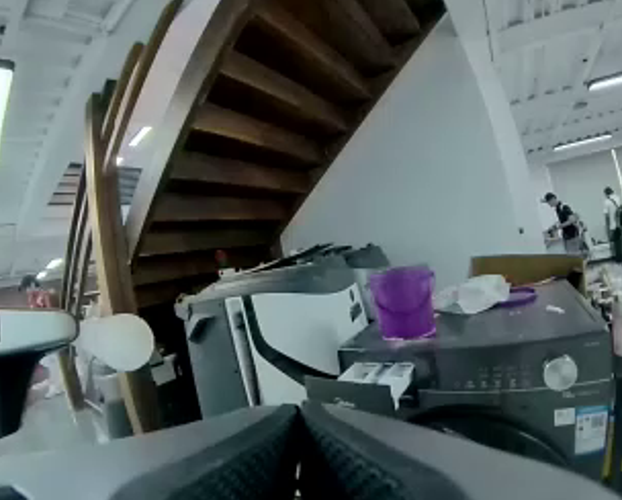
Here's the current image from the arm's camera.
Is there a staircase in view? Yes, a wooden one.
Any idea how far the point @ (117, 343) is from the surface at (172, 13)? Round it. About 161 centimetres
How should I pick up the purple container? Grip it gently by its rim.
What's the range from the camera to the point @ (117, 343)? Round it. About 23 centimetres
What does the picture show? A gripper's view of a dark washing machine with its drawer open and a purple container on top, beside a wooden staircase in a large white room with people in the background.
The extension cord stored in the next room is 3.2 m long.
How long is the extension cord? 3.2 m
